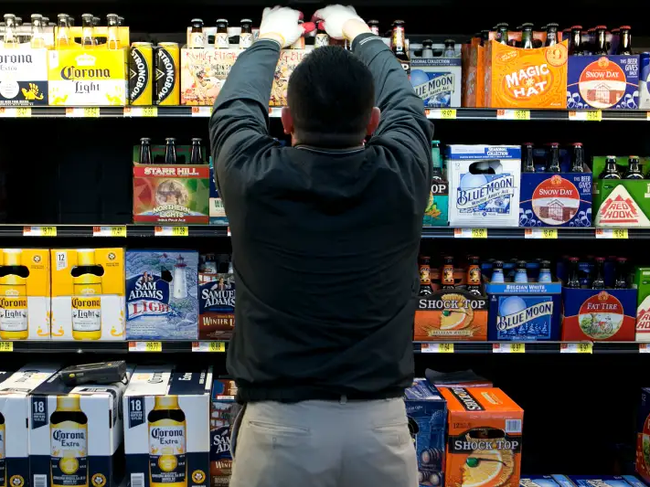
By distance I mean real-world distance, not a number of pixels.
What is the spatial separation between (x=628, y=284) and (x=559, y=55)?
1087 mm

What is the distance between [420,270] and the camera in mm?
3468

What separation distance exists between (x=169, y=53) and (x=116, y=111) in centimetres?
32

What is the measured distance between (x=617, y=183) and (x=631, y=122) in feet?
2.29

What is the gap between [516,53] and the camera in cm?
325

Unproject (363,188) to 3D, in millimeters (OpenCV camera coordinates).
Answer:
(85, -121, 1716)

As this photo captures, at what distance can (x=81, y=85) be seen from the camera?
325 cm

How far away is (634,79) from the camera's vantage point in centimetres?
335

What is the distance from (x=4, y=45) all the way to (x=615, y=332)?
2933mm

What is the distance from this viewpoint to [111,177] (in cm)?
390

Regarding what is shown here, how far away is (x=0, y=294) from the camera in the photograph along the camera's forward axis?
11.0 ft

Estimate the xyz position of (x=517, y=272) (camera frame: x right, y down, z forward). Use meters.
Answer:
(0.86, 0.13, 3.45)

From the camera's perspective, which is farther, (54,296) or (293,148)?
(54,296)

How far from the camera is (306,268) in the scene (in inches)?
68.1

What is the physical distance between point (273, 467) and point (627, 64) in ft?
8.14

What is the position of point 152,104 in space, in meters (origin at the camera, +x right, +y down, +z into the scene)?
(-0.73, -0.58, 3.28)

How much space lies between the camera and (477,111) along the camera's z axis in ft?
10.7

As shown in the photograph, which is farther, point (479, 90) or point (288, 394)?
point (479, 90)

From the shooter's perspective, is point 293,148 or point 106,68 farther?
point 106,68

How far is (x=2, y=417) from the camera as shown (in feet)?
10.6

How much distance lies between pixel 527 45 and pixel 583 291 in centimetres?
110
